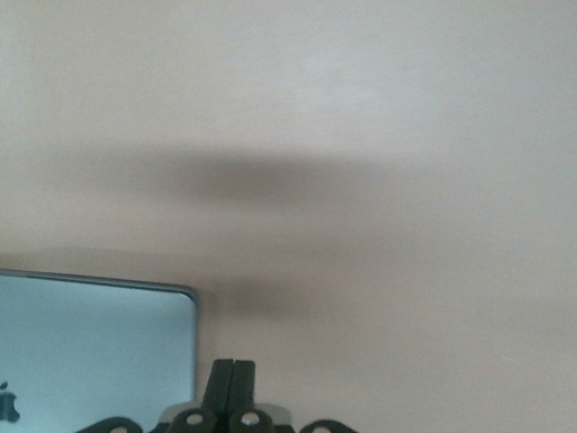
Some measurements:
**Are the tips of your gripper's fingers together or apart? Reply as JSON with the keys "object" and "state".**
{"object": "gripper fingers", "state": "together"}

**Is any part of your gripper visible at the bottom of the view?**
Yes, the dark fingers of the gripper can be seen at the bottom edge.

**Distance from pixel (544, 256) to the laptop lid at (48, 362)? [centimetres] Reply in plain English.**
That's roughly 35.7 cm.

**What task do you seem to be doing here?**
It isn't clear from this one view, but you may be approaching or working near the Apple device on the pale surface.

